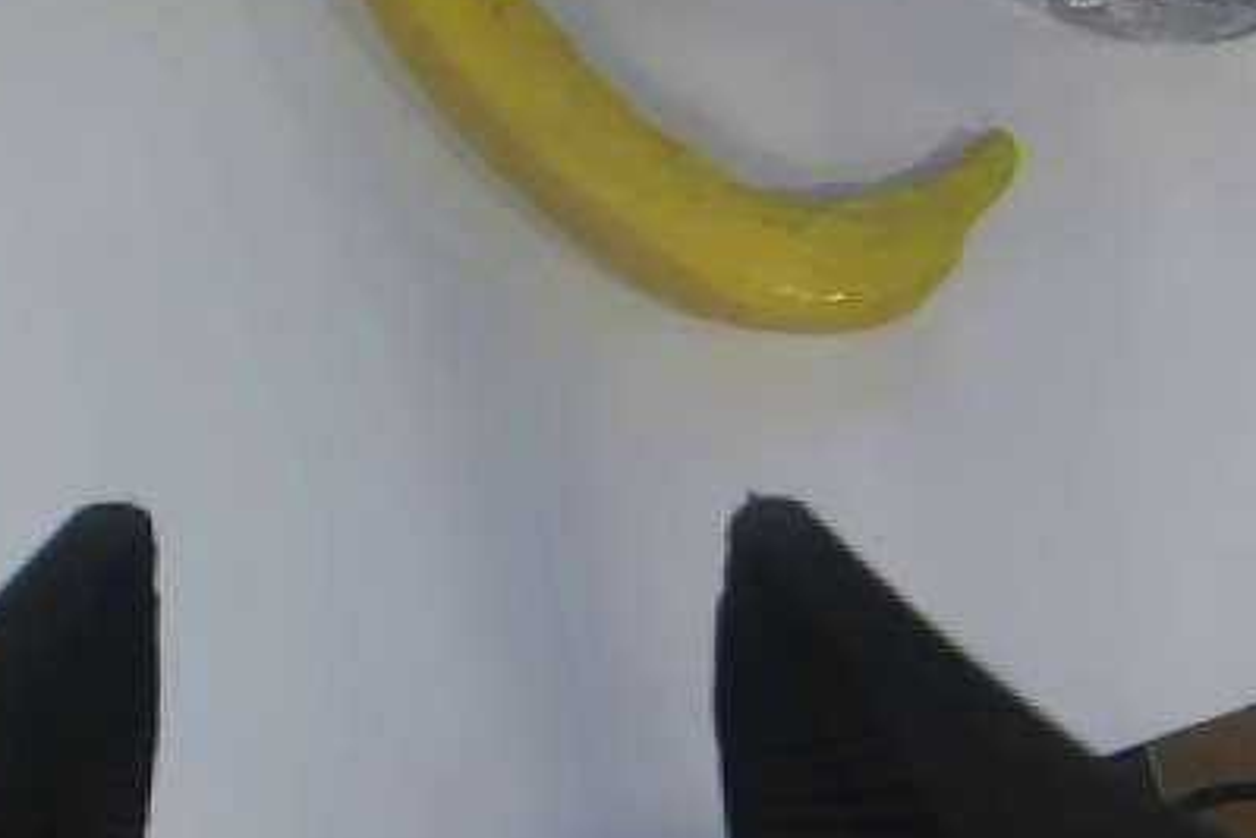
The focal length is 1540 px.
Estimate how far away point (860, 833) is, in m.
0.09
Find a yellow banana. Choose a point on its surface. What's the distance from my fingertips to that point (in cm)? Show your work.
Where the fingertips would meet: at (440, 615), depth ~ 12.0 cm
Yellow banana: at (646, 127), depth ~ 39.4 cm
Ahead = object depth - fingertip depth = 39.4 - 12.0 = 27.4 cm
Right of the fingertips ~ 5.8 cm
Down from the fingertips ~ -5.2 cm
Distance = sqrt(ahead**2 + right**2 + down**2) = sqrt(27.4**2 + 5.8**2 + (-5.2)**2) = 28.5 cm
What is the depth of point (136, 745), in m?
0.11
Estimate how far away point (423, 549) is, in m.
0.41
